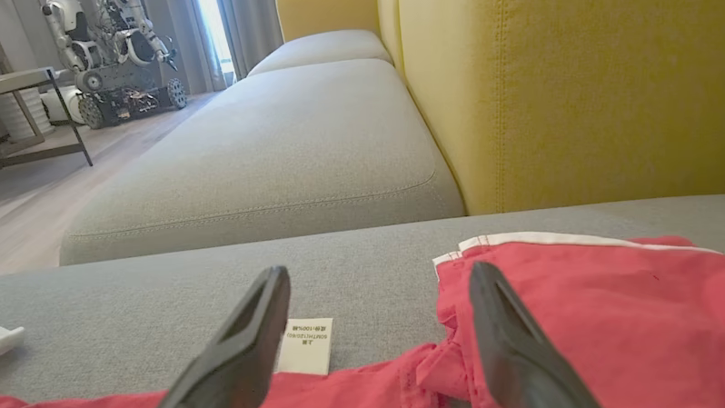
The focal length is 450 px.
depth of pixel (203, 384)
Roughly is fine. Its depth is about 3 in.
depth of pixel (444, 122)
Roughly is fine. Its depth is about 27 in.
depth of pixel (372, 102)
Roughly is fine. Its depth is about 36 in.
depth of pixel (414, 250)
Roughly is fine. Its depth is about 13 in.
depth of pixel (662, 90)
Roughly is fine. Its depth is about 18 in.
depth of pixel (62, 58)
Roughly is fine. Its depth is about 134 in.
